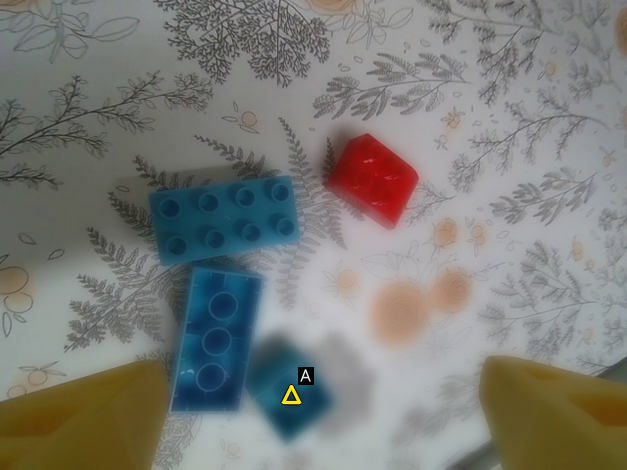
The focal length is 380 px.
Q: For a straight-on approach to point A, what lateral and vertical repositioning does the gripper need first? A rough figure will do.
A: 0.01 m left, then 0.08 m down.
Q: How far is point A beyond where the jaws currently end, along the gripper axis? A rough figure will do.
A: Approximately 0.07 m.
